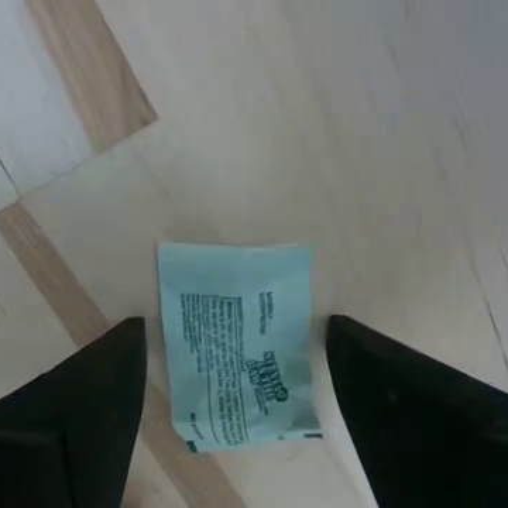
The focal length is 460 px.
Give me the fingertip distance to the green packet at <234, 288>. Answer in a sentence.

The distance separating the green packet at <234, 288> from the fingertips is 21mm.

